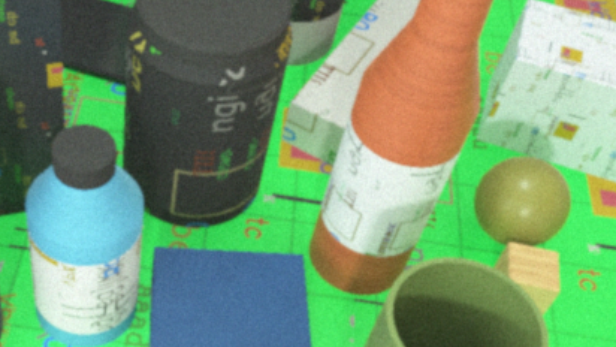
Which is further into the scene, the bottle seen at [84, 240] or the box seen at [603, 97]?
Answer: The box.
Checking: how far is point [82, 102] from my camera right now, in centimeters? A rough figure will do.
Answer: 61cm.
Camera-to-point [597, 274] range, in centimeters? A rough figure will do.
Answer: 60cm.
